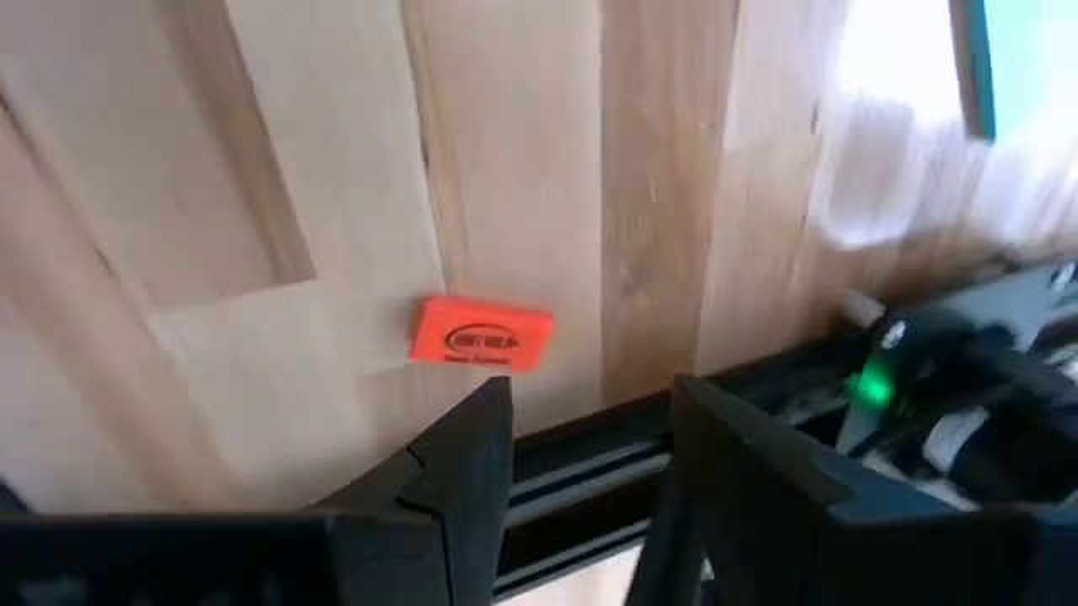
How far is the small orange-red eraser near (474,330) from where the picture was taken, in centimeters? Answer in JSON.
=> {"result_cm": 17.7}
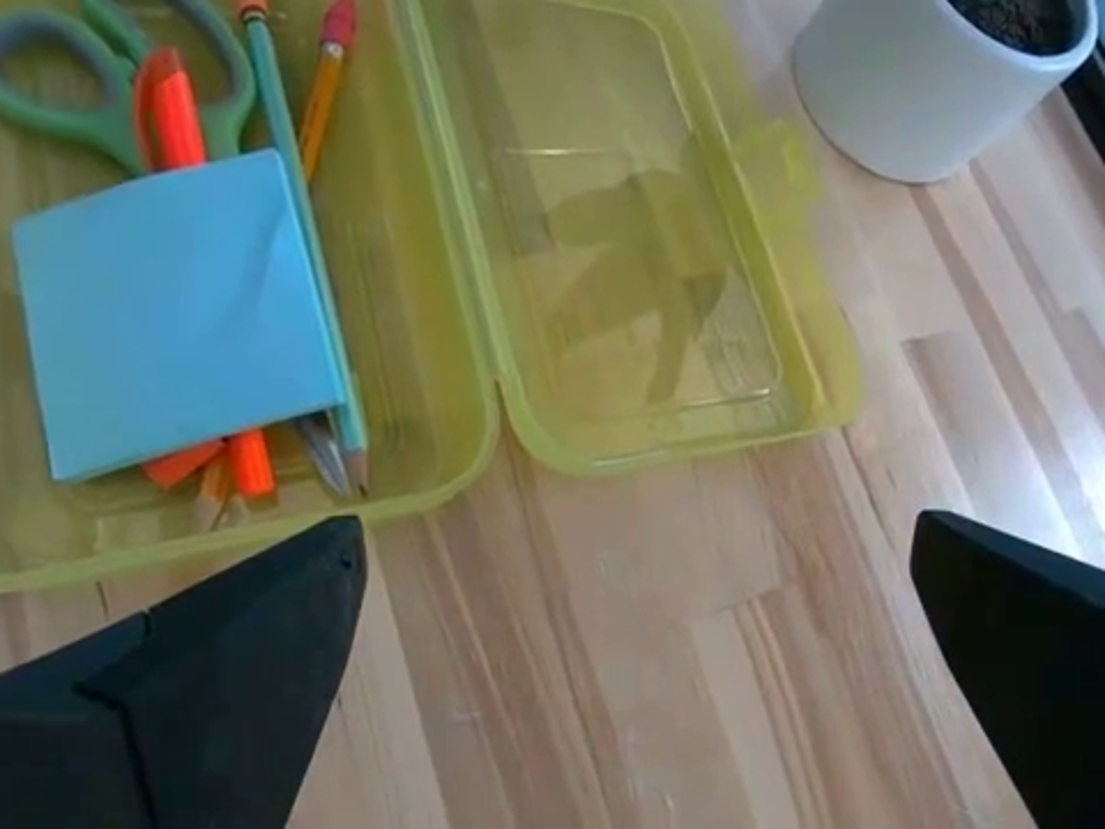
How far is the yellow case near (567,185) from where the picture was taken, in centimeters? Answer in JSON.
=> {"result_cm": 28.3}
